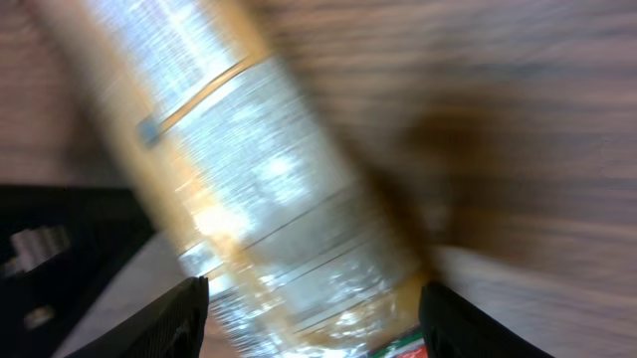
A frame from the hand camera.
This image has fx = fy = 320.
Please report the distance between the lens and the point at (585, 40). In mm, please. The camera is 87mm from the point at (585, 40).
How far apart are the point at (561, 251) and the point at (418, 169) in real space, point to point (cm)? approx 5.0cm
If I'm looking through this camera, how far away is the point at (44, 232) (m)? Depth: 0.116m.
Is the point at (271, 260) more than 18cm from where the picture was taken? No.
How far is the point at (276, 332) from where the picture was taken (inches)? That's 4.7in.
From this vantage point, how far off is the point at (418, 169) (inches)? The point at (418, 169) sits about 4.4in away.
